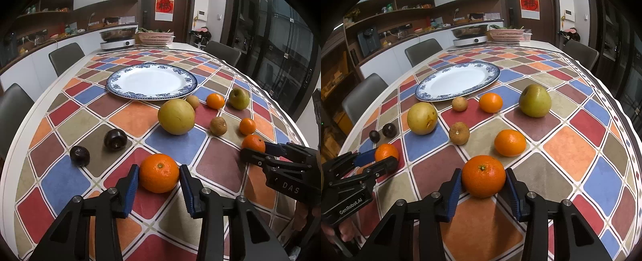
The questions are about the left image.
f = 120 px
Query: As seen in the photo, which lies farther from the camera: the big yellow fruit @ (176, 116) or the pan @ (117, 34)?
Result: pan
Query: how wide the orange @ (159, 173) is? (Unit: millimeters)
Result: 36
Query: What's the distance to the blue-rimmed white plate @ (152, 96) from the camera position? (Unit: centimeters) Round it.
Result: 21
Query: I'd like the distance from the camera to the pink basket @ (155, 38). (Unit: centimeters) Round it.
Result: 59
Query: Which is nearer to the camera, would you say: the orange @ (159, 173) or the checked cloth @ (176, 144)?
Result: orange
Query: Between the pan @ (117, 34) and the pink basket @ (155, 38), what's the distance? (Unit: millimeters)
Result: 243
